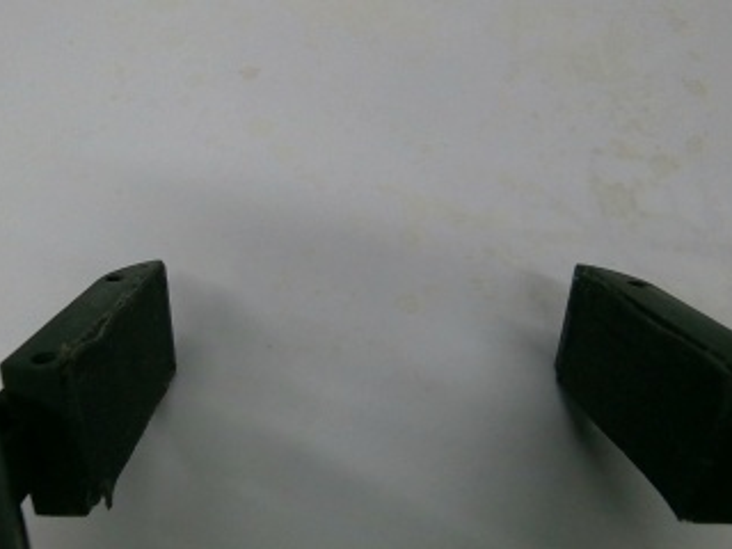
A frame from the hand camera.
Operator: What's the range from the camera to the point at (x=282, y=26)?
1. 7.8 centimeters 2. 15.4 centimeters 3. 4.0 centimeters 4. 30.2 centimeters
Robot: 2
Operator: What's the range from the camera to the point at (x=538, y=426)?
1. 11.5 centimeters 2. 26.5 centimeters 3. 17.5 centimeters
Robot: 1
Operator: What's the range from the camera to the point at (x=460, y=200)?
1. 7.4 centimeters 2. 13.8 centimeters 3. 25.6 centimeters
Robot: 2
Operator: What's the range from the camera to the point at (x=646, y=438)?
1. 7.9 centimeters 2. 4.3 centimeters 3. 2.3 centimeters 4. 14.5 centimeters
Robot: 1
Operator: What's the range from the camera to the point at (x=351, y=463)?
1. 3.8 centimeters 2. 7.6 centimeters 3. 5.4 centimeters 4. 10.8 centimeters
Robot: 4
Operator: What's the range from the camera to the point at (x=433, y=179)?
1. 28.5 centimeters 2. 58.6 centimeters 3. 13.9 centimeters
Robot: 3
